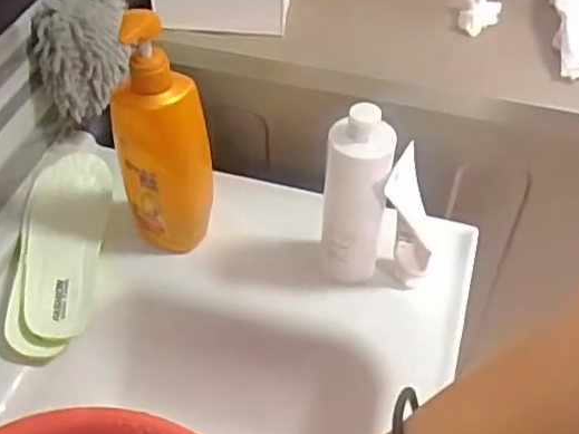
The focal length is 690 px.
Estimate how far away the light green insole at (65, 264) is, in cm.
73.7
